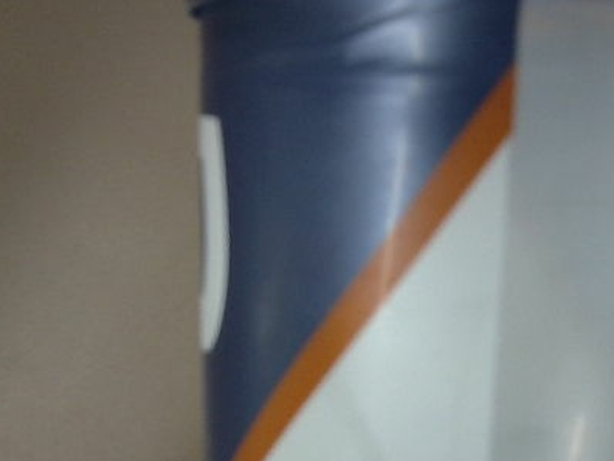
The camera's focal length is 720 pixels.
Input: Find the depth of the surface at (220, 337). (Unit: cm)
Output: 10.0 cm
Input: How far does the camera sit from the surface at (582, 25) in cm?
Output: 8.0 cm
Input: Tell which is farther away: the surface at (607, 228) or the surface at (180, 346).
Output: The surface at (180, 346)
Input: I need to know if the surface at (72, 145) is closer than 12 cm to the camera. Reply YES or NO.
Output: NO
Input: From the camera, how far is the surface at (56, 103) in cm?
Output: 22.7 cm
